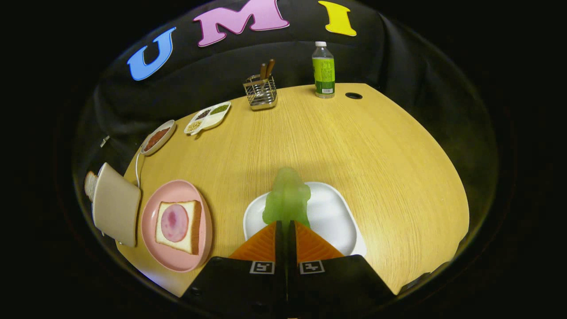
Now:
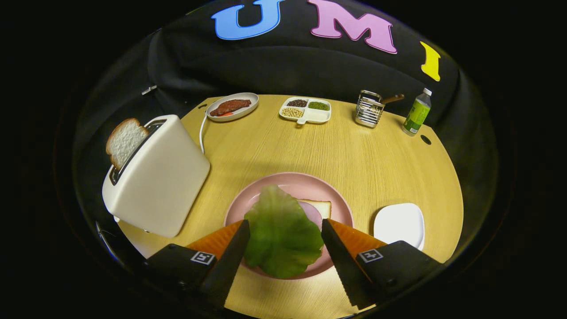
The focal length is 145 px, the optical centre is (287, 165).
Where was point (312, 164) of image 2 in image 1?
[197, 168]
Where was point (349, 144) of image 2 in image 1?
[236, 136]
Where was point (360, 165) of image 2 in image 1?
[242, 154]
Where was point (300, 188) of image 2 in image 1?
[181, 194]
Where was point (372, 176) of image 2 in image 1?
[255, 161]
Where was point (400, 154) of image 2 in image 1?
[305, 122]
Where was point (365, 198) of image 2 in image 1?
[241, 190]
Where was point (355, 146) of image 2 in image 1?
[242, 135]
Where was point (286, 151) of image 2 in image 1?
[183, 163]
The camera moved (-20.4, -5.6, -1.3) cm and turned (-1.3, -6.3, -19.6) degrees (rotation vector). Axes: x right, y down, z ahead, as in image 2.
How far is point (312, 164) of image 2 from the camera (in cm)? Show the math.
Same point in image 1: (197, 168)
Lens distortion: too large to triangulate
Depth by eye ~ 30.0 cm
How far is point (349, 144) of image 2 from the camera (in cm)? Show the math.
Same point in image 1: (236, 136)
Lens distortion: too large to triangulate
Depth by eye ~ 33.8 cm
